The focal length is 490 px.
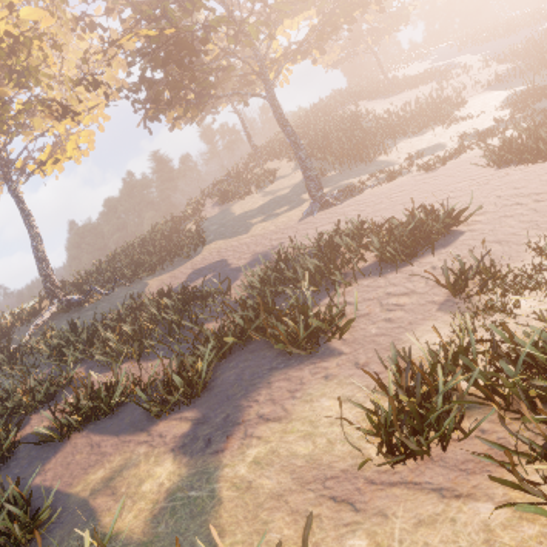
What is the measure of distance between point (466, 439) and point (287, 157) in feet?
110

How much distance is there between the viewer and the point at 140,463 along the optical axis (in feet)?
30.4

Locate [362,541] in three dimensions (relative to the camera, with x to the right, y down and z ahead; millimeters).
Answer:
(957, 3068, 6171)

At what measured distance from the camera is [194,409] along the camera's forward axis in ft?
34.7

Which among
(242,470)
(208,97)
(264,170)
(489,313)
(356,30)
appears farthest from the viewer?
(356,30)

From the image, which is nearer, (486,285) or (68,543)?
(68,543)

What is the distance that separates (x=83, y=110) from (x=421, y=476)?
2520 cm

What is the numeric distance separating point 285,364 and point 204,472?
334 cm

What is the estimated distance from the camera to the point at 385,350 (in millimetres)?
10482

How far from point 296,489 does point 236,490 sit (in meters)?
0.95

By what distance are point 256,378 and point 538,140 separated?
1471 centimetres

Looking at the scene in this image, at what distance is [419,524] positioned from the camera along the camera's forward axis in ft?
20.2

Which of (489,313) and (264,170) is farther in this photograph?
(264,170)

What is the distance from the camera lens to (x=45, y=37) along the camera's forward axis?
2368cm

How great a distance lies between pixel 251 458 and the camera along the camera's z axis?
8336 millimetres

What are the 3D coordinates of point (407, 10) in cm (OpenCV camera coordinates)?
(1096, -2234, 4259)

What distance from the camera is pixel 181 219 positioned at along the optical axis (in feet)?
115

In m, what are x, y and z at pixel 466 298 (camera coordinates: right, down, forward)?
(4.01, 0.48, 11.54)

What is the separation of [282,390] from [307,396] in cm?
63

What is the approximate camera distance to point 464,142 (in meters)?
26.9

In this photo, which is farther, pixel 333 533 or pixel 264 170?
pixel 264 170

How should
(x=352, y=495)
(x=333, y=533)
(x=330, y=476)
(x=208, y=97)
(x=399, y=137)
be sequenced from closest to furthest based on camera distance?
1. (x=333, y=533)
2. (x=352, y=495)
3. (x=330, y=476)
4. (x=208, y=97)
5. (x=399, y=137)

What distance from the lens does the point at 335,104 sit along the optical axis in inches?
1928
